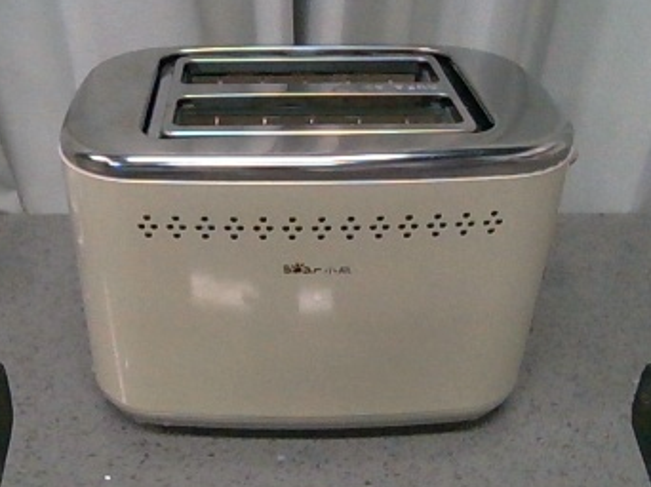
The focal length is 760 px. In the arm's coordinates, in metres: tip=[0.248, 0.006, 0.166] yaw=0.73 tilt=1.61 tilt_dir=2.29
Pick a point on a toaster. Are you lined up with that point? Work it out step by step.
Toaster: pixel (318, 265)
Spot straight below the gripper: below the picture
Error right in the picture ≈ 0.023 m
Error up in the picture ≈ 0.229 m
Picture right, in the arm's axes = (cos(yaw), sin(yaw)) = (cos(0.73), sin(0.73)) = (0.745, 0.667)
Picture up, in the arm's axes = (-sin(yaw), cos(yaw)) = (-0.667, 0.745)
Move = error right × picture right + error up × picture up = 0.023 × (0.745, 0.667) + 0.229 × (-0.667, 0.745) = (-0.136, 0.186) m
New position = tip + move = (0.248, 0.006) + (-0.136, 0.186) = (0.112, 0.192) m
Distance to move = √((-0.136)² + 0.186²) = 0.230 m
Lined up (within 0.02 m)? 0.230 ≥ 0.02, so no
